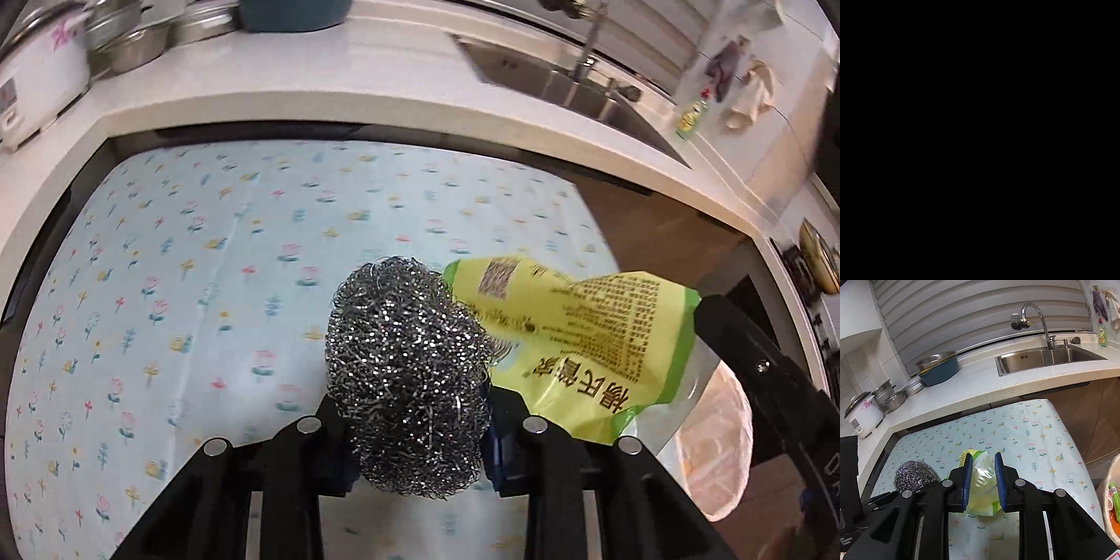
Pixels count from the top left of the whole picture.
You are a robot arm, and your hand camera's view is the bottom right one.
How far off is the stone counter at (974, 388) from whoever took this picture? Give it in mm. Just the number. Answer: 498
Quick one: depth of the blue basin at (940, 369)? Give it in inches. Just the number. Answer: 27.6
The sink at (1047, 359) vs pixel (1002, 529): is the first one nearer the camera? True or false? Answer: False.
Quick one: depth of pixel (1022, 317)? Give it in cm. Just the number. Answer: 49.5
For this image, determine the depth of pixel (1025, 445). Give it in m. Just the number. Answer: 0.295
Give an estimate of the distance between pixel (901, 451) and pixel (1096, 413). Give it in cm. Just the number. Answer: 89.8
